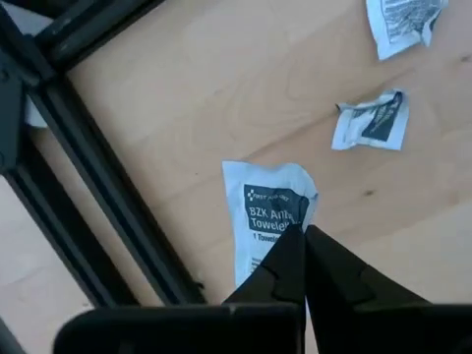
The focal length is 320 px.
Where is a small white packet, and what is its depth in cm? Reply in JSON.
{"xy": [371, 121], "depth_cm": 19.3}
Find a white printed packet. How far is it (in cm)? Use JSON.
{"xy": [401, 19], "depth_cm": 17.9}
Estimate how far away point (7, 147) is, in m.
0.222
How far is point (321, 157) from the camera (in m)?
0.213
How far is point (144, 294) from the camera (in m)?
0.257
